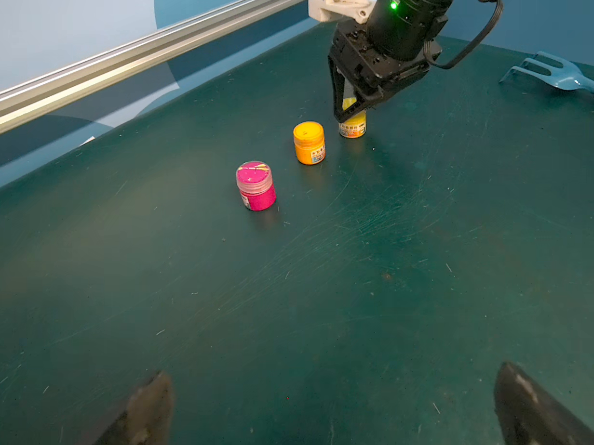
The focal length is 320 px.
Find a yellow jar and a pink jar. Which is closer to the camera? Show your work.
Yellow jar: at (308, 131), depth ≈ 34.3 cm
Pink jar: at (253, 175), depth ≈ 29.4 cm
Compare the depths: 29.4 < 34.3
Closer: pink jar
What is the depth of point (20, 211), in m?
0.337
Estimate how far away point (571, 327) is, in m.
0.224
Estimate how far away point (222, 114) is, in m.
0.437
